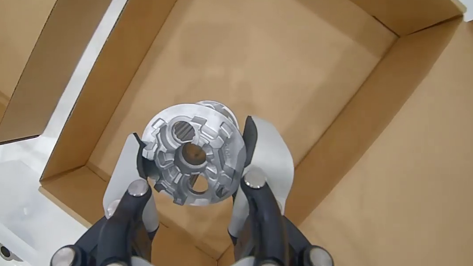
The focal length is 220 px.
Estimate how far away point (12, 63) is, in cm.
25.9
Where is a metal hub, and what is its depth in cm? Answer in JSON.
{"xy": [194, 143], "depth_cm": 11.1}
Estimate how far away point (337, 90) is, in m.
0.211
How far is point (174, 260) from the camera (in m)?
0.221
